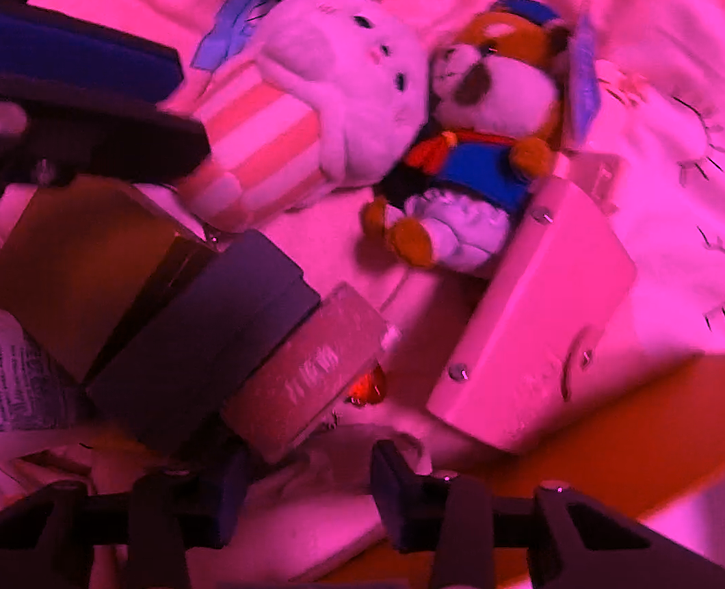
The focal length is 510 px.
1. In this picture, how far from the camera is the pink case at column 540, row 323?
188 millimetres
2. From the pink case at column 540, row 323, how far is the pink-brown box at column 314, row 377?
92 millimetres
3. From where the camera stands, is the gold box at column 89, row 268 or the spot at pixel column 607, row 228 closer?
the gold box at column 89, row 268
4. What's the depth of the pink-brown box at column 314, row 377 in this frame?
148 millimetres
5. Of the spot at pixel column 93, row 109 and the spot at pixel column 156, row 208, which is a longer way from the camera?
the spot at pixel column 156, row 208
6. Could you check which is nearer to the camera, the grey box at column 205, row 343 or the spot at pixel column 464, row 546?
the spot at pixel column 464, row 546
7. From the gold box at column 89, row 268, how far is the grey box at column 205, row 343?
45 millimetres
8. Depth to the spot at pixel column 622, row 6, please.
207 millimetres
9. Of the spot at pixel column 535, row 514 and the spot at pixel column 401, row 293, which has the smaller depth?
the spot at pixel column 535, row 514
